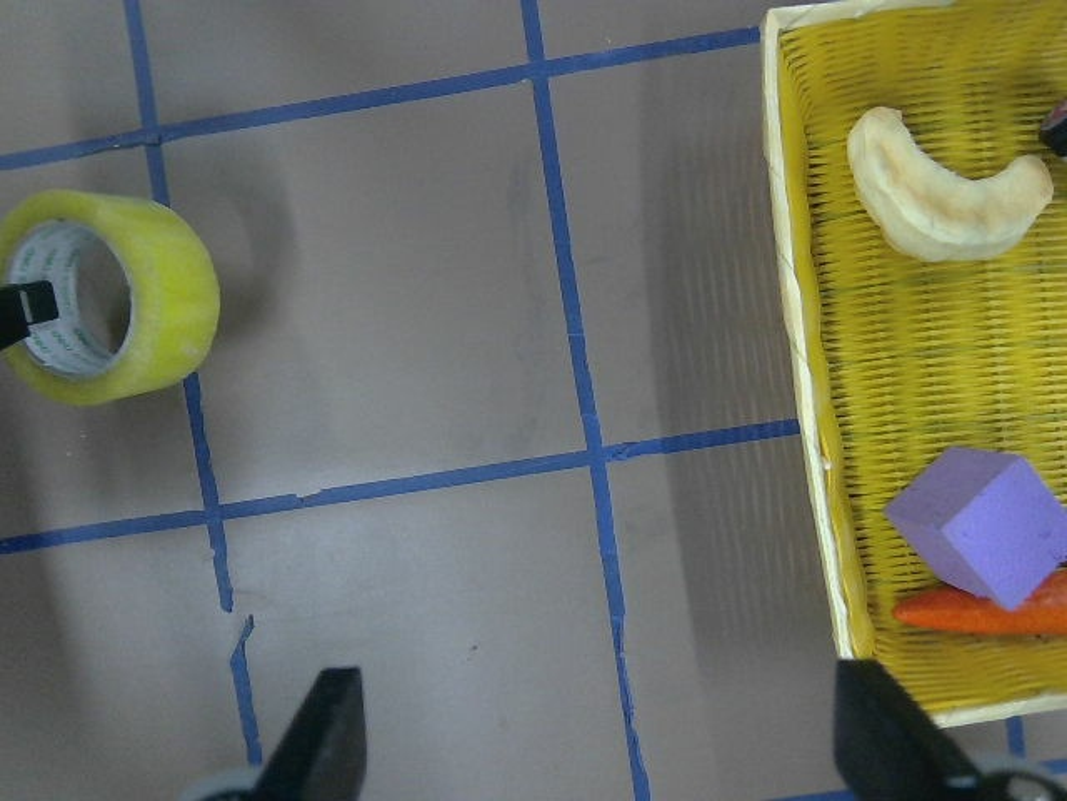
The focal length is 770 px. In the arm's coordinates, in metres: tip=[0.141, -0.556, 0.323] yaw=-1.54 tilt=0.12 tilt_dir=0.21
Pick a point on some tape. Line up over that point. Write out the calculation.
Tape: at (54, 229)
Spot straight below the gripper: (572, 500)
Offset right in the image ≈ -0.280 m
Offset up in the image ≈ 0.161 m
Image right, in the arm's axes = (cos(yaw), sin(yaw)) = (cos(-1.54), sin(-1.54)) = (0.031, -1.000)
Image up, in the arm's axes = (-sin(yaw), cos(yaw)) = (1.000, 0.031)
Move = offset right × image right + offset up × image up = -0.280 × (0.031, -1.000) + 0.161 × (1.000, 0.031) = (0.152, 0.285) m
New position = tip + move = (0.141, -0.556) + (0.152, 0.285) = (0.293, -0.271) m
Length of the move = √(0.152² + 0.285²) = 0.323 m
Lined up already (within 0.02 m)? 0.323 ≥ 0.02, so no
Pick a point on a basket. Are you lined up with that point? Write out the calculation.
Basket: at (921, 359)
Spot straight below the gripper: (572, 500)
Offset right in the image ≈ 0.211 m
Offset up in the image ≈ 0.083 m
Image right, in the arm's axes = (cos(yaw), sin(yaw)) = (cos(-1.54), sin(-1.54)) = (0.031, -1.000)
Image up, in the arm's axes = (-sin(yaw), cos(yaw)) = (1.000, 0.031)
Move = offset right × image right + offset up × image up = 0.211 × (0.031, -1.000) + 0.083 × (1.000, 0.031) = (0.090, -0.208) m
New position = tip + move = (0.141, -0.556) + (0.090, -0.208) = (0.231, -0.764) m
Length of the move = √(0.090² + (-0.208)²) = 0.227 m
Lined up (within 0.02 m)? 0.227 ≥ 0.02, so no
